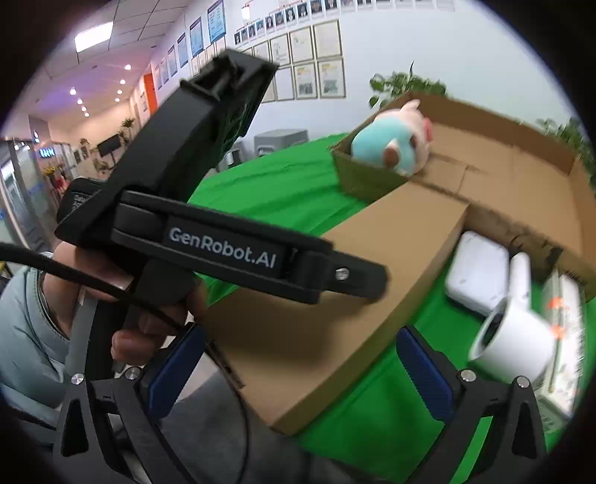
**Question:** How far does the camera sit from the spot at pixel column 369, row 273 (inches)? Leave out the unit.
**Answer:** 4.2

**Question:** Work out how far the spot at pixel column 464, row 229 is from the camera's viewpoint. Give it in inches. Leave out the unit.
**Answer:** 8.3

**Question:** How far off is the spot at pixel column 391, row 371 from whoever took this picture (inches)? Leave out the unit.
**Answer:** 5.2

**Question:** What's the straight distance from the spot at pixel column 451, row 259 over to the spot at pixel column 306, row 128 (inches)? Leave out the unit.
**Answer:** 67.0

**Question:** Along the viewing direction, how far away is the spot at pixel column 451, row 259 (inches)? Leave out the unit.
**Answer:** 7.5

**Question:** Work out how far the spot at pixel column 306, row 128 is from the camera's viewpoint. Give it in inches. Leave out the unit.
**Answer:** 61.4

